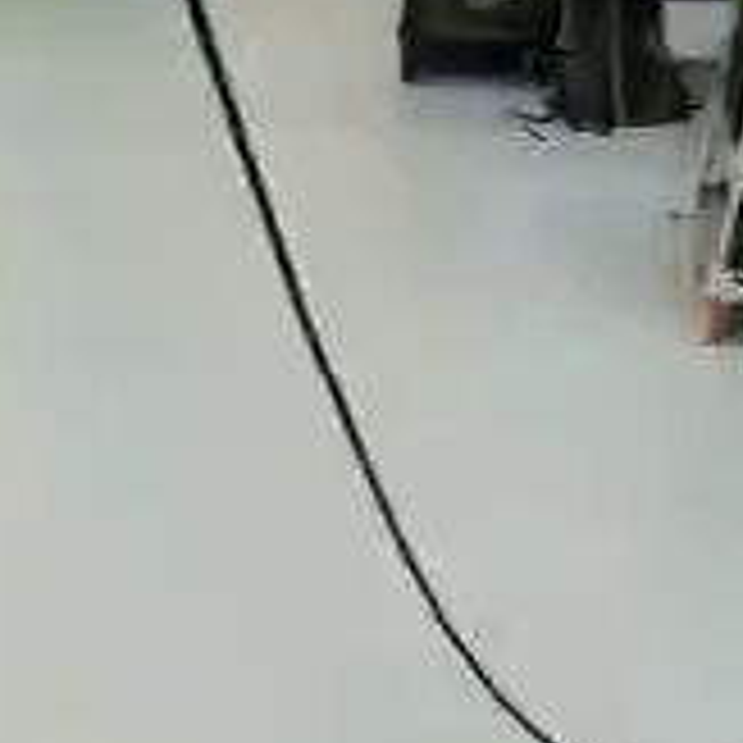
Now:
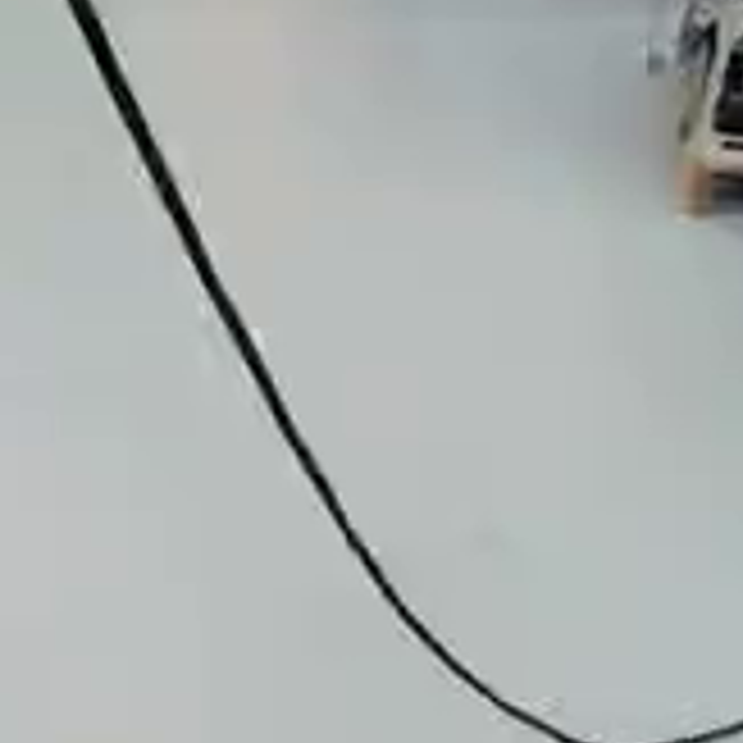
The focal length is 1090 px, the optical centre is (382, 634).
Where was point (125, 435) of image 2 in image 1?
[191, 515]
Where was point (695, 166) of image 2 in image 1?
[710, 302]
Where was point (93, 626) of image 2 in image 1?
[160, 675]
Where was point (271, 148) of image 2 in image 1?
[326, 279]
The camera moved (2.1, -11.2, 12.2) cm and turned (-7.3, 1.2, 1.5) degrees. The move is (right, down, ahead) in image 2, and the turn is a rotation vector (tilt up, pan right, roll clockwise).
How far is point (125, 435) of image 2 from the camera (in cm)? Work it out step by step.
In image 1: (191, 515)
Lens distortion: small
With the camera's turn undone = (191, 515) rotated by (7.3, -1.2, -1.5) degrees = (158, 376)
Disparity in y = 376 - 435 = -59 px
Pixels from centre = 376 - 634 = -258 px
Depth = (focal length × move down - pixels from centre × move ahead) / disparity = (1090 × (-11.2) - (-258) × 12.2) / (-59) = (-12208 - (-3147.6)) / (-59) = -9060.4 / (-59) = 153.6 cm
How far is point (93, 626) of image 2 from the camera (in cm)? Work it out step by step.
In image 1: (160, 675)
Lens distortion: small
With the camera's turn undone = (160, 675) rotated by (7.3, -1.2, -1.5) degrees = (135, 542)
Disparity in y = 542 - 626 = -84 px
Pixels from centre = 542 - 634 = -92 px
Depth = (focal length × move down - pixels from centre × move ahead) / disparity = (1090 × (-11.2) - (-92) × 12.2) / (-84) = (-12208 - (-1122.4)) / (-84) = -11085.6 / (-84) = 132.0 cm
